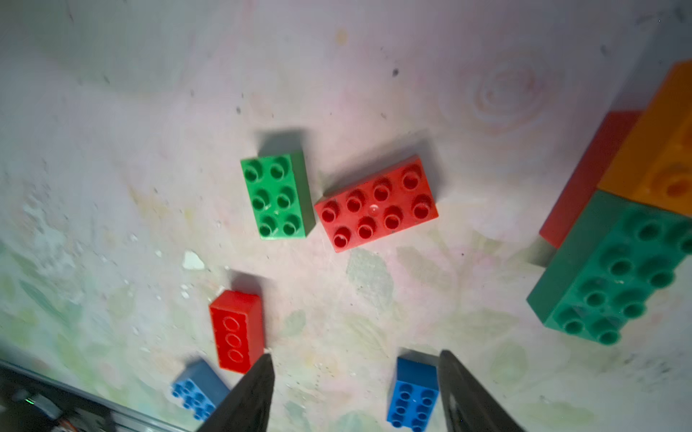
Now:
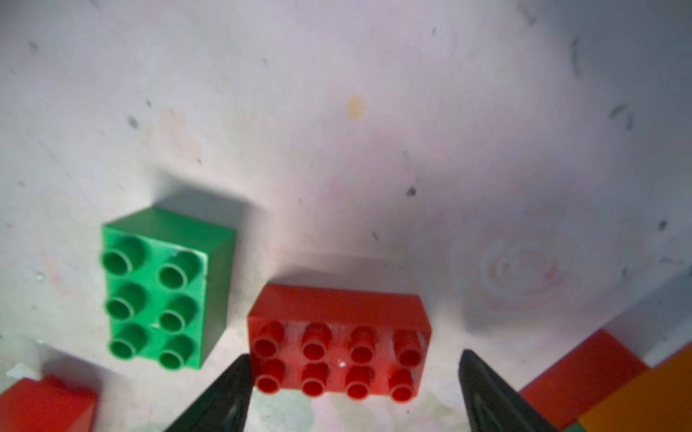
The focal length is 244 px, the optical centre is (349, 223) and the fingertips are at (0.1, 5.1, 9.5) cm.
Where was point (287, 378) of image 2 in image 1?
[351, 235]
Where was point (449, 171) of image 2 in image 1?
[414, 45]
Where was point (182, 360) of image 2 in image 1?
[295, 228]
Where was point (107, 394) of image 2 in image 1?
[265, 295]
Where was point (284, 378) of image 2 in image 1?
[349, 236]
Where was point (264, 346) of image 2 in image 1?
[327, 215]
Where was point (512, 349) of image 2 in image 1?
[529, 165]
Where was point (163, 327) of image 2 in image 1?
[280, 207]
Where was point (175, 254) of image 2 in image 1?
[275, 161]
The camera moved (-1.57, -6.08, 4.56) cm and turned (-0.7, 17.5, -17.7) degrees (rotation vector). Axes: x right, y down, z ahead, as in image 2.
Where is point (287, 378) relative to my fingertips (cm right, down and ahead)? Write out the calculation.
Match in image 1: (351, 235)
Lens distortion: small
With the camera's turn undone = (351, 235) rotated by (0.7, -17.5, 17.7) degrees = (272, 221)
Shift in y = 221 - 378 = -157 px
Pixels from centre = 221 - 223 = -2 px
Depth = (focal length * move down - pixels from centre * move ahead) / shift = (244 * (-6.08) - (-2) * 4.56) / (-157) = (-1483.52 - (-9.12)) / (-157) = -1474.4 / (-157) = 9.4 cm
Right of the camera ≈ -2.4 cm
Down from the camera ≈ 5.6 cm
From the fingertips = (right, down, depth) - fingertips = (-2.4, 5.6, 9.4) - (0.1, 5.1, 9.5) = (-2.5, 0.5, -0.1) cm
If I closed now, would that point be between the fingertips? maybe
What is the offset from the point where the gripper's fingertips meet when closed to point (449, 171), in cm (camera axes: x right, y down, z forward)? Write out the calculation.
Match in image 1: (414, 45)
Lens distortion: small, but non-square pixels can throw off triangulation
Estimated depth ≈ 8.5 cm
Right of the camera = (x - centre x) * depth / focal length = (449 - 349) * 8.5 / 244 = 3.5 cm
Down from the camera = (y - centre y) * depth / focal length = (171 - 223) * 8.5 / 244 = -1.8 cm
From the fingertips = (right, down, depth) - fingertips = (3.5, -1.8, 8.5) - (0.1, 5.1, 9.5) = (3.4, -6.9, -1.0) cm
If I closed now, would that point be between the fingertips? no
